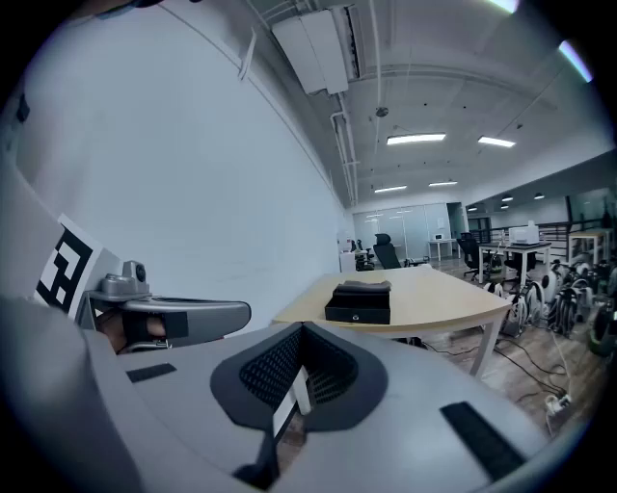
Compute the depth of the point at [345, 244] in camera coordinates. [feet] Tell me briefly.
Estimated at 8.5ft.

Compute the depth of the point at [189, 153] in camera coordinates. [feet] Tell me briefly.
Estimated at 1.2ft.

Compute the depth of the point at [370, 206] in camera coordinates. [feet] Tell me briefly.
Estimated at 14.5ft.

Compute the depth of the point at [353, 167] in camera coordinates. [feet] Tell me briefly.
Estimated at 8.9ft.

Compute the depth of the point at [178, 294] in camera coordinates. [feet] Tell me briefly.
Estimated at 1.0ft.

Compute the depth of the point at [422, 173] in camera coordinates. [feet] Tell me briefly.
Estimated at 12.3ft.

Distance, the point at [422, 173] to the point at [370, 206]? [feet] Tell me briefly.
Close to 7.0ft.

